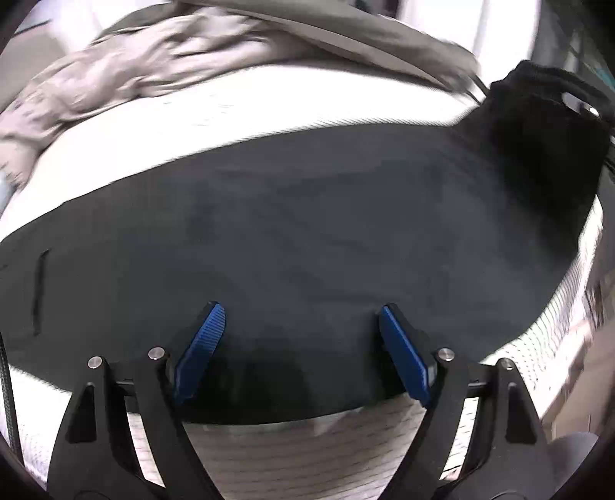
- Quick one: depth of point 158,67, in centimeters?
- 37.7 cm
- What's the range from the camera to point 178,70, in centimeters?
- 39.7 cm
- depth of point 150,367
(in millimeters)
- 67 mm
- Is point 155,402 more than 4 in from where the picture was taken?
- no
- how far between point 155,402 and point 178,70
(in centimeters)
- 64.5 cm
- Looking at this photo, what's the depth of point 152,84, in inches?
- 15.5 in
